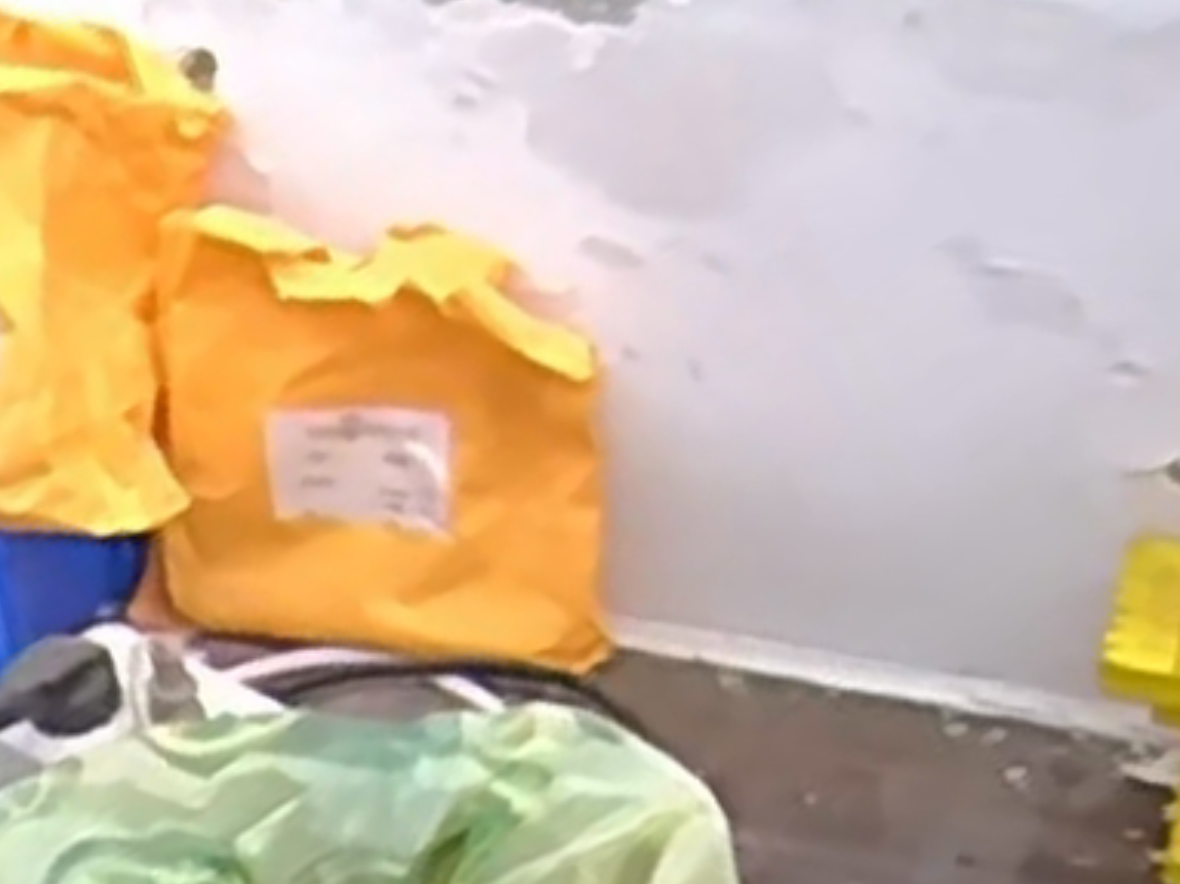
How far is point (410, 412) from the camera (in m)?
0.782
